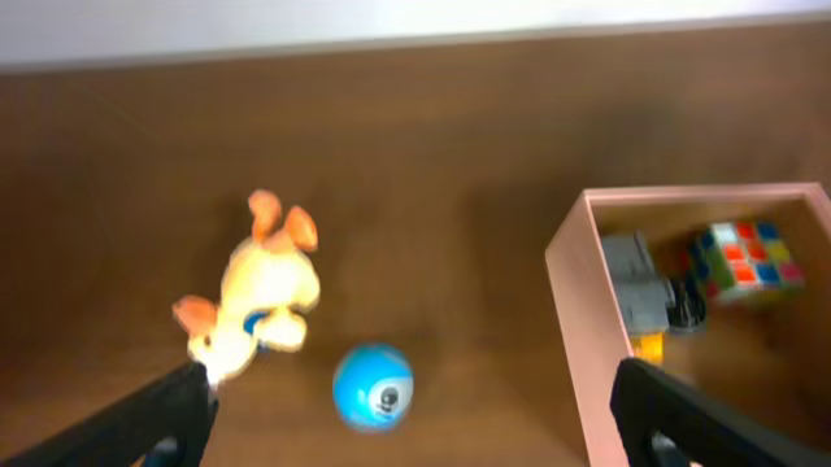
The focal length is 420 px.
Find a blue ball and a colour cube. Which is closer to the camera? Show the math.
Blue ball: at (373, 375), depth ≈ 28.9 cm
Colour cube: at (743, 266), depth ≈ 33.5 cm
Comparison: 28.9 < 33.5
Answer: blue ball
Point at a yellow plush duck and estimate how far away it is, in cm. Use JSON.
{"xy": [269, 279], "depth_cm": 32.4}
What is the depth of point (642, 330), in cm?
29.6
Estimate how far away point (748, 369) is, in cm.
34.8
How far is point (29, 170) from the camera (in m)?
0.455
